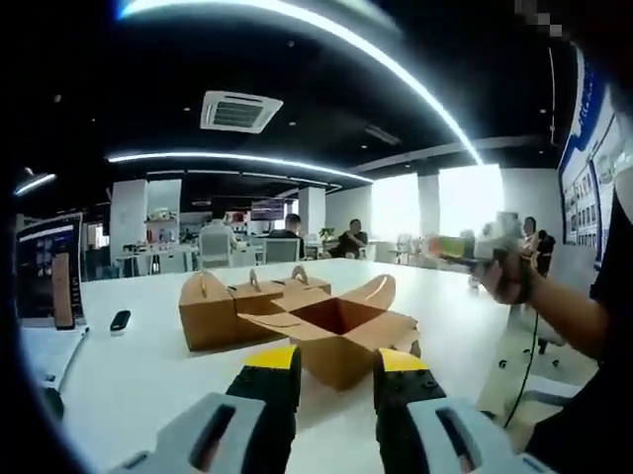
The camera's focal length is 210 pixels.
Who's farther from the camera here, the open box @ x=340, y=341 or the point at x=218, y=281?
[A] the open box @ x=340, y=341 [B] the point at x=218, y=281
B
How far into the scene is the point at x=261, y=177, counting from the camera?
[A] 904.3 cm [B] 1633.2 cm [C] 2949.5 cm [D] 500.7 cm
D
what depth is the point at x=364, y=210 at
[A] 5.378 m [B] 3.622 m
A
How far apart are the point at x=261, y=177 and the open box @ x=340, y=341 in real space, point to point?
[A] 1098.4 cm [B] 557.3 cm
B
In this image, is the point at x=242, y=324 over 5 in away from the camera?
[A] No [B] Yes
B
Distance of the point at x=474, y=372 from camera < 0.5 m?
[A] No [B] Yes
B
